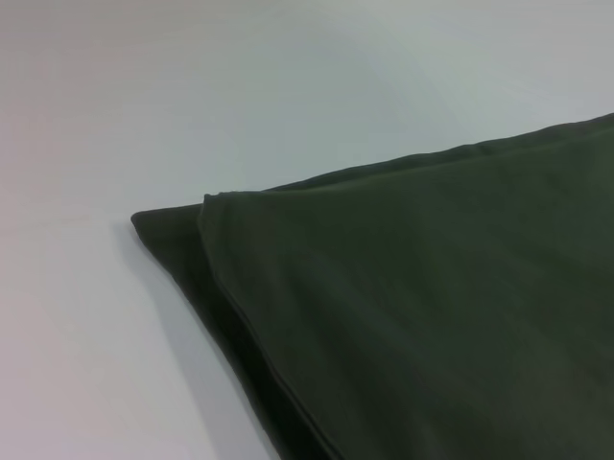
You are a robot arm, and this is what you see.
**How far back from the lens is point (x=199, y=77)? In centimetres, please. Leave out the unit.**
43.3

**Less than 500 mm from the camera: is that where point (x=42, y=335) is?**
yes

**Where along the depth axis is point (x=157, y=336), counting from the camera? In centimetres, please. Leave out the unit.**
24.7

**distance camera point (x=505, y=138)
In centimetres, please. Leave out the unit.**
42.5

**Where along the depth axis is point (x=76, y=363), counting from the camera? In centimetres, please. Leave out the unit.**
23.1

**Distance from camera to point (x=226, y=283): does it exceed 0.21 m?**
yes

